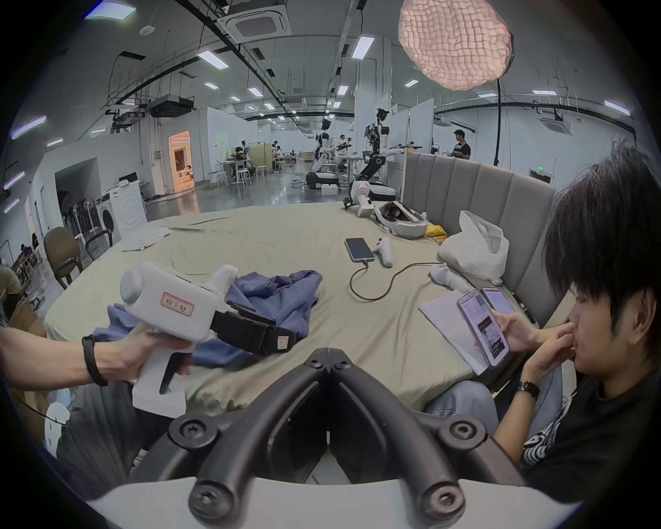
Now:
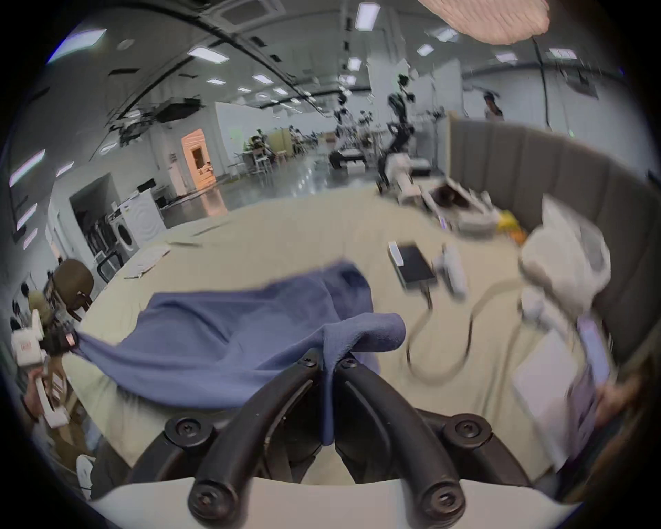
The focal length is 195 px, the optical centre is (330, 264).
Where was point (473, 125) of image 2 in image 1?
[422, 159]
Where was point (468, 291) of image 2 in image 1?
[393, 263]
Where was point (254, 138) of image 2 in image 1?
[237, 149]
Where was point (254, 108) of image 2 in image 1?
[241, 119]
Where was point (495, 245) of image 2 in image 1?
[422, 243]
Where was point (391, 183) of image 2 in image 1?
[354, 202]
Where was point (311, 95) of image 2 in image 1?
[296, 114]
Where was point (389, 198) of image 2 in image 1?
[351, 212]
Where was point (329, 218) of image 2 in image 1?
[305, 222]
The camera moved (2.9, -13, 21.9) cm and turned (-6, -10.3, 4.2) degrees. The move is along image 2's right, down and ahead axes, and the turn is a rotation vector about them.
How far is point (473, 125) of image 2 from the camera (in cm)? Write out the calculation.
In image 1: (422, 159)
Lens distortion: too large to triangulate
Depth by eye ≈ 51.6 cm
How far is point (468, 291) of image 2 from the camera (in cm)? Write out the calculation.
In image 1: (393, 263)
Lens distortion: too large to triangulate
Depth by eye ≈ 31.0 cm
